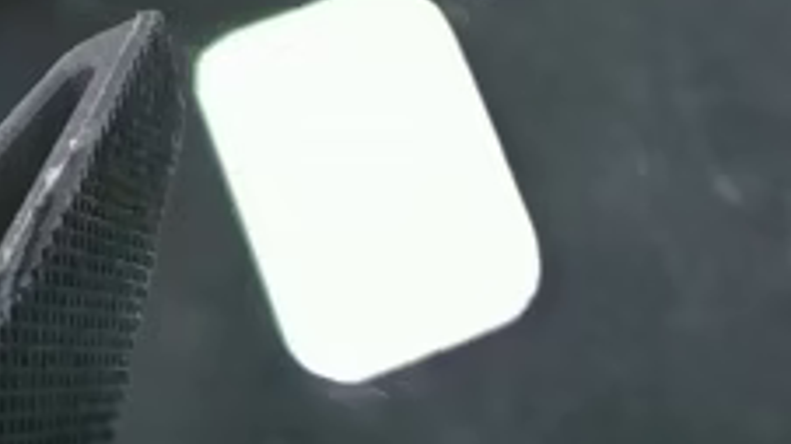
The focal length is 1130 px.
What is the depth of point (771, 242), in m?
0.300
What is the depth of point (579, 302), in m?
0.287
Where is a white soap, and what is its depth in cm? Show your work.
Position in the image: (372, 187)
Edge pixels: (307, 8), (433, 353)
Size in pixels = sqrt((433 - 307)**2 + (353 - 8)**2) = 367 px
Real size ~ 9.0 cm
Depth = focal length * real size / size in pixels = 1130 * 9.0 / 367 = 27.7 cm
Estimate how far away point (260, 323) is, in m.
0.272
